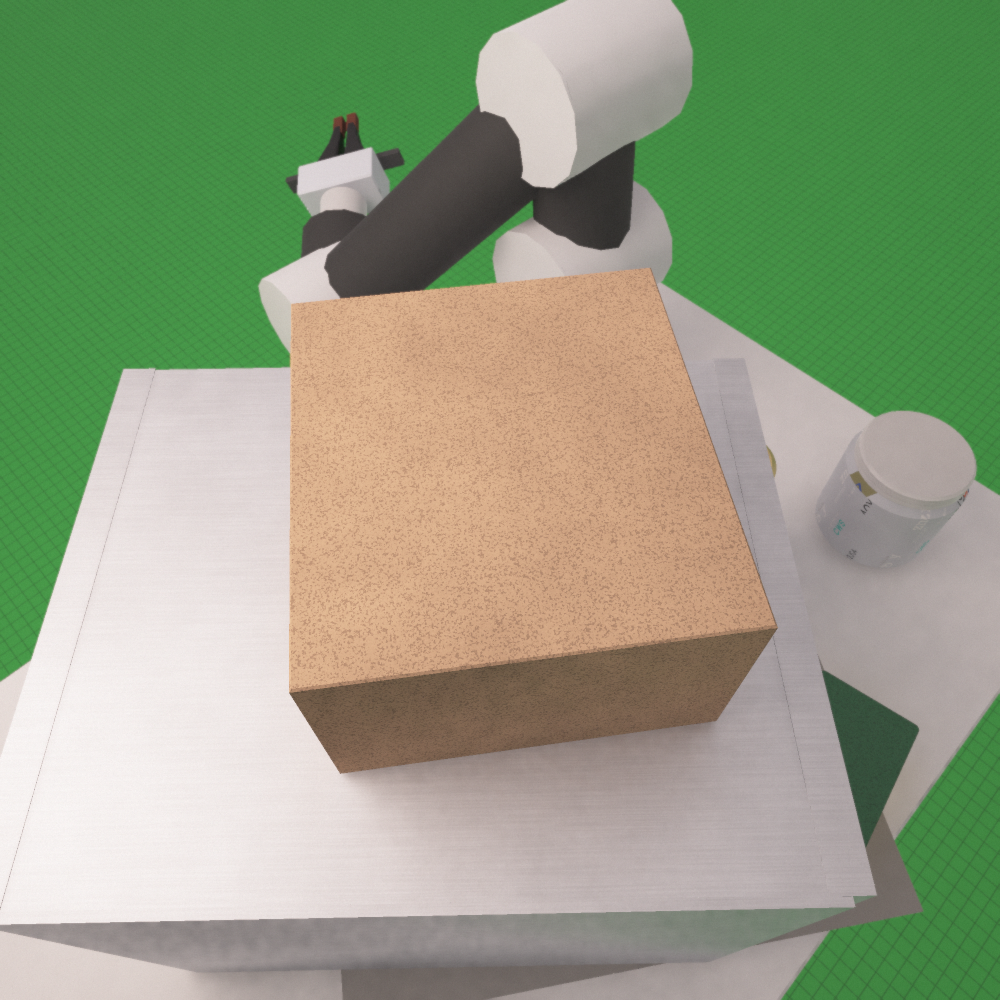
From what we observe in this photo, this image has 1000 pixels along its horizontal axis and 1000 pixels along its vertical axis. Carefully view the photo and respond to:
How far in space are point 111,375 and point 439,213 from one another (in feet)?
5.193

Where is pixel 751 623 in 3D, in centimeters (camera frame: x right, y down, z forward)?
(7.7, 3.8, 24.9)

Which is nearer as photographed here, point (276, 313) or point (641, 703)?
point (641, 703)

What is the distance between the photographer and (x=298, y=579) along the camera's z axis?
25.8cm

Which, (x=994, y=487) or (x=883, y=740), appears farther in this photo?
(x=994, y=487)

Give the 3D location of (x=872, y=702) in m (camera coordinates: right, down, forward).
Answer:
(0.249, 0.135, 0.545)

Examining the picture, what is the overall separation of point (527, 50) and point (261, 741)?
39.0 centimetres

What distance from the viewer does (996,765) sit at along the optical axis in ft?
4.548

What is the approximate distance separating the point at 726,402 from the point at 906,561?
316mm

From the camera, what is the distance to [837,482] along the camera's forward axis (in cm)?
62.1

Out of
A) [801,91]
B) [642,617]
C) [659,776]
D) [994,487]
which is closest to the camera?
[642,617]

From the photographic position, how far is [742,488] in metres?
0.383

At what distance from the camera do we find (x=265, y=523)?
0.375 m

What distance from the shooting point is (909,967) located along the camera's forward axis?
1.224 metres

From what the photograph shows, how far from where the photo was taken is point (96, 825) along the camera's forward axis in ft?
0.994

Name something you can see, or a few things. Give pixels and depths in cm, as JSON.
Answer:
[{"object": "jar", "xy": [895, 488], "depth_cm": 56.9}]

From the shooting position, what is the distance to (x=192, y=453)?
15.65 inches

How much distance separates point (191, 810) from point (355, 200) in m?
0.554
